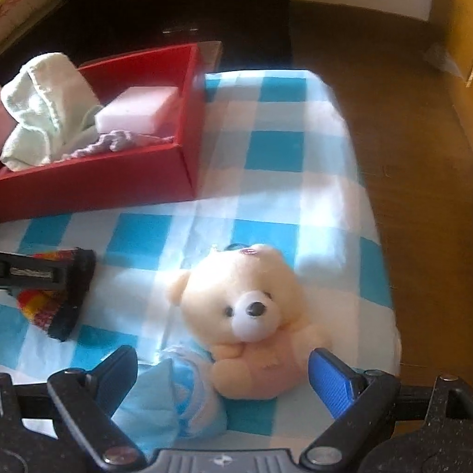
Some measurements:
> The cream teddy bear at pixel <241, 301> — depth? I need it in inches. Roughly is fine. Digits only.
8
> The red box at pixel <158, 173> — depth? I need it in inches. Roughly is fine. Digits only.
11
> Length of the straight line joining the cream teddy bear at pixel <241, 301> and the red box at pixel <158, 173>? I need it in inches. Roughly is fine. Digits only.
5
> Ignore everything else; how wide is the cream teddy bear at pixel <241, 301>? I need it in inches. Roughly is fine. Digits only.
3
